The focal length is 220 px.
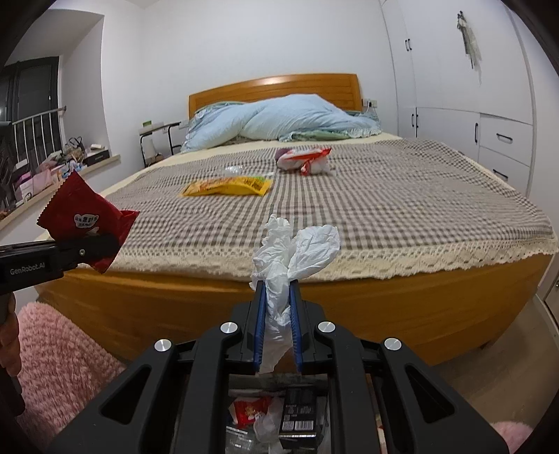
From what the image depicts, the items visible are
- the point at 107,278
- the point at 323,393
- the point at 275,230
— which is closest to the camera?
the point at 275,230

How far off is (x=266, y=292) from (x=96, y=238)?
0.139 m

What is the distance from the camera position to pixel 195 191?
436 mm

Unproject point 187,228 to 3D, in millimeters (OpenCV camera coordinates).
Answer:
(-130, -5, 289)

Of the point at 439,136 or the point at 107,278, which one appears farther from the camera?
the point at 439,136

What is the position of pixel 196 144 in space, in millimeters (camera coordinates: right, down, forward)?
(-634, -672, 1486)

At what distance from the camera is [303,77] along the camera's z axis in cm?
165.7

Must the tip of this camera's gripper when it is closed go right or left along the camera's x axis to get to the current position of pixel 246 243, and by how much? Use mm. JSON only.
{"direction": "left", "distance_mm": 39}

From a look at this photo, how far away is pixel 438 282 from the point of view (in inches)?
8.02

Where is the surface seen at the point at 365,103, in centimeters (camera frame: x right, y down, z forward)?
(86.3, -126.2, 171.6)

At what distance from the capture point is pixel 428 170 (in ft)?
1.504

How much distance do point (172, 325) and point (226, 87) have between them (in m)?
2.179

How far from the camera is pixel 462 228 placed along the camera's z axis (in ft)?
0.727

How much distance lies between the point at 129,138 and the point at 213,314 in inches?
87.02

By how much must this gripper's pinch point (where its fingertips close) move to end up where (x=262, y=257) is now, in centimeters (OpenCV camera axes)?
(-1.0, -2.2, -0.9)

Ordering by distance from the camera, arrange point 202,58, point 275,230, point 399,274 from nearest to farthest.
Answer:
point 275,230
point 399,274
point 202,58

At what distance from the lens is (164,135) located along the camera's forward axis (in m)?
1.866

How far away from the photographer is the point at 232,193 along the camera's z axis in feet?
1.364

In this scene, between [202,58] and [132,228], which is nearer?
[132,228]

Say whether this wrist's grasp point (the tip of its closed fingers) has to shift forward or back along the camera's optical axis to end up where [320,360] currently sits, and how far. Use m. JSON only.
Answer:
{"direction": "back", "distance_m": 0.066}

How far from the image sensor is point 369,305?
22.5 cm

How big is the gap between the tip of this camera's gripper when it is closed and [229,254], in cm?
12.6

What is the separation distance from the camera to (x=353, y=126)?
3.564ft

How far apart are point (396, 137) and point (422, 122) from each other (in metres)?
0.646

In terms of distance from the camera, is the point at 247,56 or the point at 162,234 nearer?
the point at 162,234

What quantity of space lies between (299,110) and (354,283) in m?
1.207

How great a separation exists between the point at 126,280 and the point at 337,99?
212.0 centimetres
